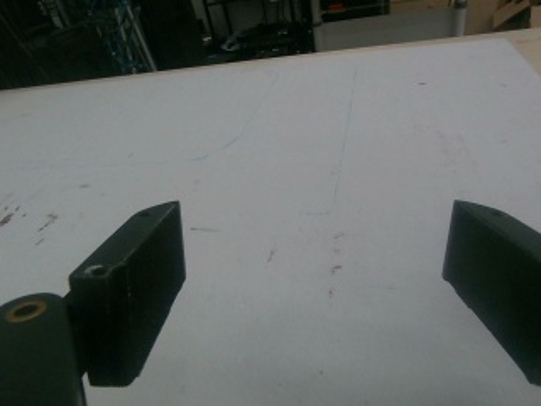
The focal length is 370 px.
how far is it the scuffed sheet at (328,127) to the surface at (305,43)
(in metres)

2.638 metres

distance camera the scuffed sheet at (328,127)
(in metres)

0.236 metres

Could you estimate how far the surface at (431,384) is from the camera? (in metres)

0.099 metres

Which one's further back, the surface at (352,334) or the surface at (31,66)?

The surface at (31,66)

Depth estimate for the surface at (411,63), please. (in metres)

0.305 metres

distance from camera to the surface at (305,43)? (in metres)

2.625 metres

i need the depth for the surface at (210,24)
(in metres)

2.910 metres

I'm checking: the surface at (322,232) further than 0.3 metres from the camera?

No

